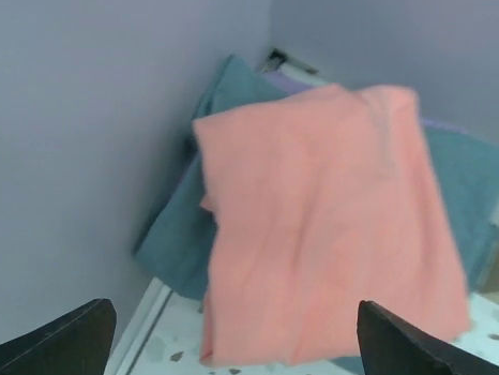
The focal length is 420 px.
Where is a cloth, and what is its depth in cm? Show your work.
Location: (326, 201)
Edges: (299, 95), (338, 355)
Span in pixels = √((338 − 299)² + (355 − 95)²) = 263 px
Actual span ≈ 21.7 cm
Distance from the camera = focal length × actual span ÷ span in pixels = 420 × 21.7 ÷ 263 = 34.7 cm
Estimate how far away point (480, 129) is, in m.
0.439
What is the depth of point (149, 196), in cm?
35.6
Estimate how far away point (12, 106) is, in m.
0.173
